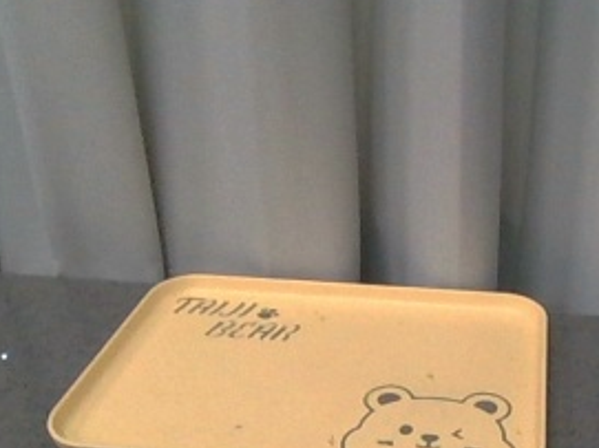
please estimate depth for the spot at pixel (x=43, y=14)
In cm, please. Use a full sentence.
The depth of the spot at pixel (x=43, y=14) is 65.3 centimetres.
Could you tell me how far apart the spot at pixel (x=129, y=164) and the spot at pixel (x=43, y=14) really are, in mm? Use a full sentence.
The direct distance between the spot at pixel (x=129, y=164) and the spot at pixel (x=43, y=14) works out to 125 millimetres.
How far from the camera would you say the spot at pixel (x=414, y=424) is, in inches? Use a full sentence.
The spot at pixel (x=414, y=424) appears at a camera distance of 21.6 inches.
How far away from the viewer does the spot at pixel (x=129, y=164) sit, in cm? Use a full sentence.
The spot at pixel (x=129, y=164) appears at a camera distance of 71.6 centimetres.
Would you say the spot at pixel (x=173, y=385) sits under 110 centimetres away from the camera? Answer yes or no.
Yes.
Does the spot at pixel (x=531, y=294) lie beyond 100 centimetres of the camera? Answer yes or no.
No.
